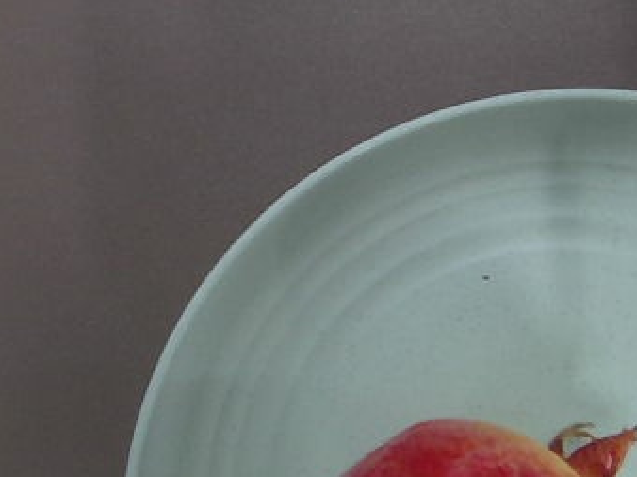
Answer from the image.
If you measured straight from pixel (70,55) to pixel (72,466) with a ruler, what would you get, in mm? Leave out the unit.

119

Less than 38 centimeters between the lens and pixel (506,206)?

Yes

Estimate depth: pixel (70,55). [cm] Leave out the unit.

25.5

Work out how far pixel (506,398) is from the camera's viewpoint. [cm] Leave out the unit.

23.6

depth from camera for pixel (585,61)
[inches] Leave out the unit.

9.4

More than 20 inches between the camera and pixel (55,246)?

No

